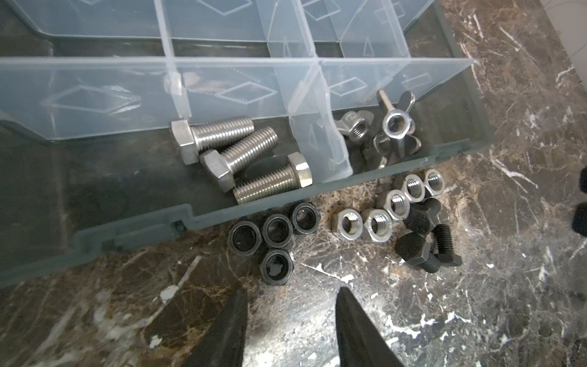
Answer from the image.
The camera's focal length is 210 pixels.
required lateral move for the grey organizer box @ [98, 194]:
left
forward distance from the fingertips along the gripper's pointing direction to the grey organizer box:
4.2 centimetres
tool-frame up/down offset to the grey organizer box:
up: 2.9 centimetres
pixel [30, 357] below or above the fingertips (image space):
below
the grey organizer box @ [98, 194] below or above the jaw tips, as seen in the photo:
above
